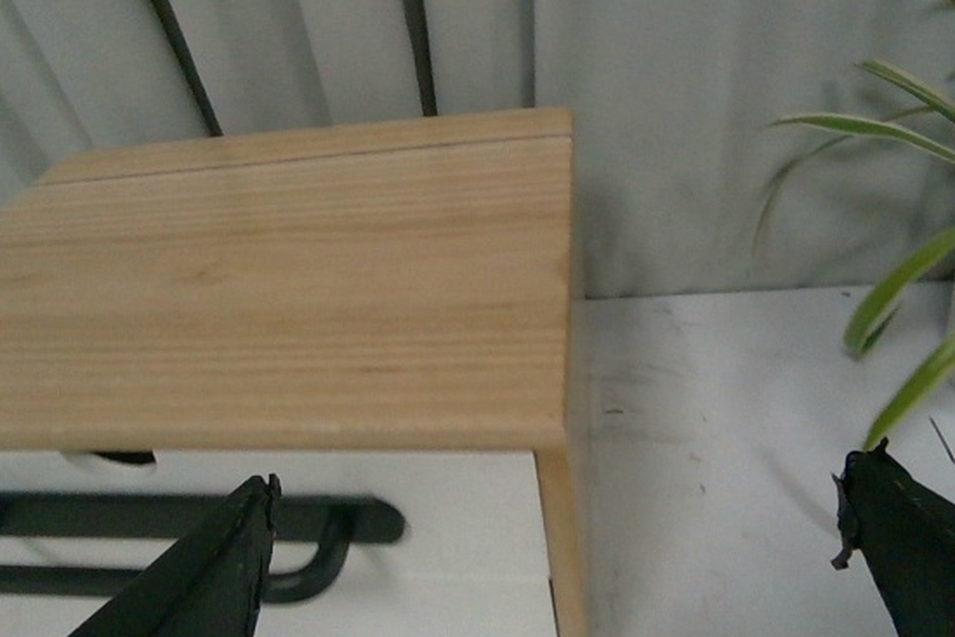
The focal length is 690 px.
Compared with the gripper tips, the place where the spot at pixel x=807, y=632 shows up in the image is lower.
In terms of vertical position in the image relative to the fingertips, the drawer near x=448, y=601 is further down.
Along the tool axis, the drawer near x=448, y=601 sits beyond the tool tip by 12.5 centimeters.
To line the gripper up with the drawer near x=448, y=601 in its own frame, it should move 1.8 centimeters to the left and 18.7 centimeters down.
